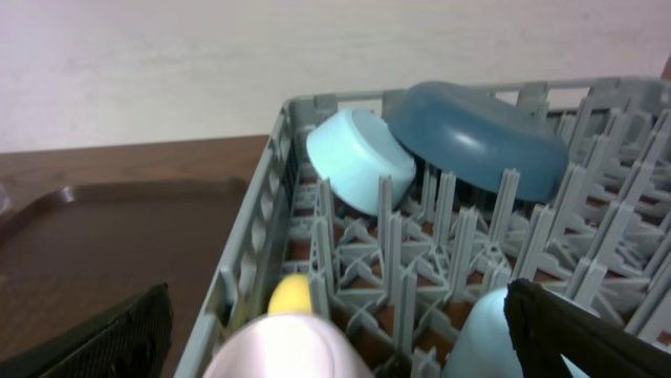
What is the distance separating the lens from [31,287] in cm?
33.1

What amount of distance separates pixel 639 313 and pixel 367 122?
262 millimetres

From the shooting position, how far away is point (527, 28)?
0.532 metres

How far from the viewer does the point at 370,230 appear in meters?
0.362

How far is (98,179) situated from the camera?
1.695ft

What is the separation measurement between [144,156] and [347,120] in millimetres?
414

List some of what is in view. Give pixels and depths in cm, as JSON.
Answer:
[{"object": "plain pale wall", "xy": [157, 63], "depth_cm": 55.3}]

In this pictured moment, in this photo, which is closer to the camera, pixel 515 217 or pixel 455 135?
pixel 455 135

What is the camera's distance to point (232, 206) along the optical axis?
427mm

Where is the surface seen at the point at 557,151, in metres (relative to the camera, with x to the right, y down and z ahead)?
(0.214, -0.034, 0.320)

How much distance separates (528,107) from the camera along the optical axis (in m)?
0.460

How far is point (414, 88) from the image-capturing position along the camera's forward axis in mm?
377

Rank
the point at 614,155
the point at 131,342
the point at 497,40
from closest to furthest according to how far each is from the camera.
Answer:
the point at 131,342, the point at 614,155, the point at 497,40

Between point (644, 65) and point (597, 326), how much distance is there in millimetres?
722

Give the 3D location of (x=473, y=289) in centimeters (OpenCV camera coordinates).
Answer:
(11.5, 8.3, 27.7)

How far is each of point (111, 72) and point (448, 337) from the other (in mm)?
625

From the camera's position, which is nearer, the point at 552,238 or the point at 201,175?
the point at 552,238

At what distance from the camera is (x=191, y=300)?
0.992 feet
